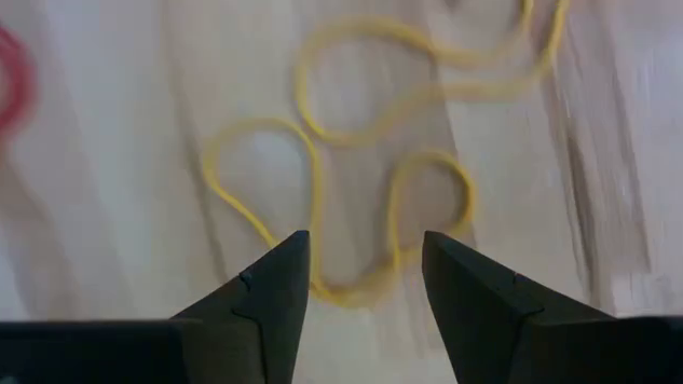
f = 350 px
Q1. the spot at pixel x=481, y=144 vs the spot at pixel x=288, y=347, which is further away
A1. the spot at pixel x=481, y=144

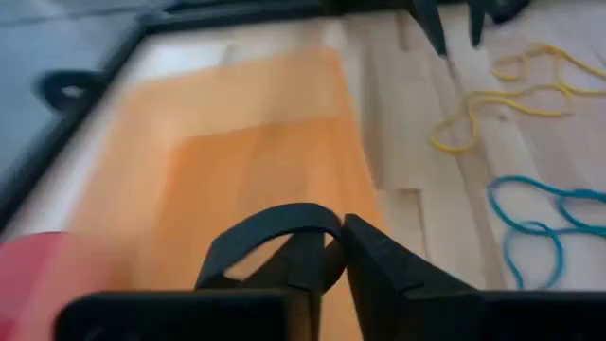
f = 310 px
Q2. the spot at pixel x=429, y=46 vs the spot at pixel x=264, y=21, which is further away
A2. the spot at pixel x=264, y=21

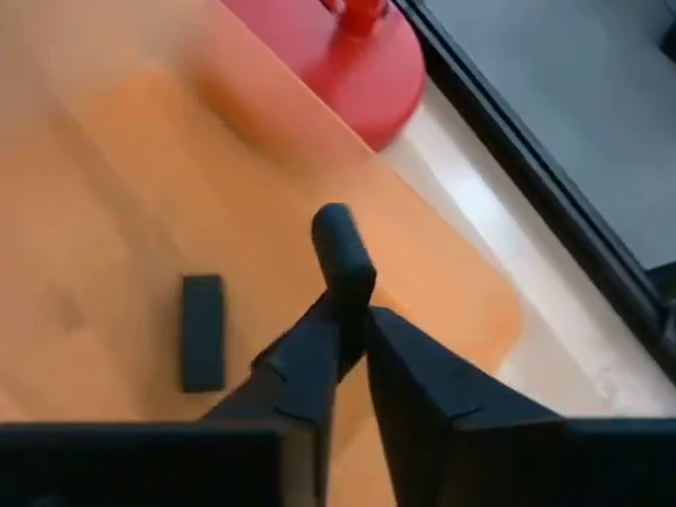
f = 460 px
Q3. the spot at pixel x=634, y=227 vs the spot at pixel x=220, y=228, which is further away
A3. the spot at pixel x=634, y=227

